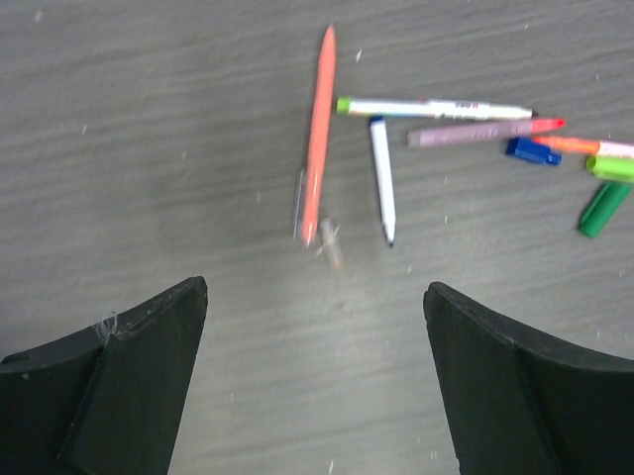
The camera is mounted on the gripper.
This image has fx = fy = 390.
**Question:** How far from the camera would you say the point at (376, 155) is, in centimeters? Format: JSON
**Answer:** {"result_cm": 25.4}

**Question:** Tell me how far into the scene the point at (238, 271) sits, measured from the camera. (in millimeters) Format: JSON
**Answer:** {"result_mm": 268}

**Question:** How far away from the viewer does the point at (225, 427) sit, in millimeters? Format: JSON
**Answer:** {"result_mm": 285}

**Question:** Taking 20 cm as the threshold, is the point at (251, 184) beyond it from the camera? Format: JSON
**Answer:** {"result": true}

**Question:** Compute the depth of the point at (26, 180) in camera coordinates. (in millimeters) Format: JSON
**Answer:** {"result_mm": 254}

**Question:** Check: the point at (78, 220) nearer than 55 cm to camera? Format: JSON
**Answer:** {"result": true}

